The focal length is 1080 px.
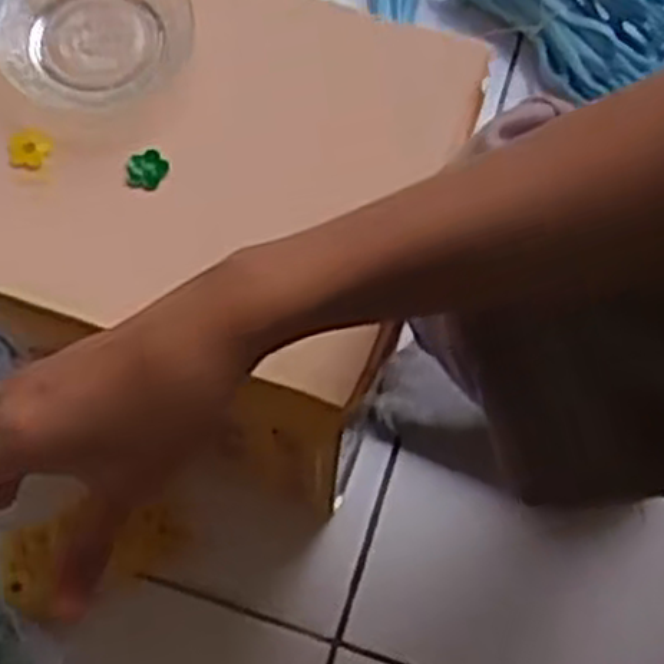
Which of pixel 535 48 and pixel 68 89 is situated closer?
pixel 68 89

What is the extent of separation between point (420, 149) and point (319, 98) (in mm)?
66

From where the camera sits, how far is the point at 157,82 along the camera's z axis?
1.944 feet

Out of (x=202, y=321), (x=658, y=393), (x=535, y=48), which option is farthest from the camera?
(x=535, y=48)

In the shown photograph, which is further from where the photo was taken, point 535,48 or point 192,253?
point 535,48

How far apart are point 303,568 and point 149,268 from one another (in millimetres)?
268

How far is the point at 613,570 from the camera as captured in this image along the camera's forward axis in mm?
725

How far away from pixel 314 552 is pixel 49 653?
0.607ft

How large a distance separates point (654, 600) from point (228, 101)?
0.42 metres

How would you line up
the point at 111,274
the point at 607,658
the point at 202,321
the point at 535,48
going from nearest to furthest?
1. the point at 202,321
2. the point at 111,274
3. the point at 607,658
4. the point at 535,48

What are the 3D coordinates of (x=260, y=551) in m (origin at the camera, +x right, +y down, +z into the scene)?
(-0.049, 0.148, 0.740)

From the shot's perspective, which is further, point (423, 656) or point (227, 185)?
point (423, 656)

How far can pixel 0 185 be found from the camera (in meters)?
0.57

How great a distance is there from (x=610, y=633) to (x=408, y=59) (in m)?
0.39

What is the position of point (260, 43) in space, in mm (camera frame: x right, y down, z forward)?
(-41, -165, 606)

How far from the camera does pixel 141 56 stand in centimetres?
59.9

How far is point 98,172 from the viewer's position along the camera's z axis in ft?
1.91

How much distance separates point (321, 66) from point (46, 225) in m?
0.18

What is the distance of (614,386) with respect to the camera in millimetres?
417

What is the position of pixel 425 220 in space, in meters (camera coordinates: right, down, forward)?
(0.031, -0.037, 0.355)

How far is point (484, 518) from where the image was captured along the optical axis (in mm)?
737

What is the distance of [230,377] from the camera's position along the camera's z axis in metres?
0.34

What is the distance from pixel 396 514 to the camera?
0.75m
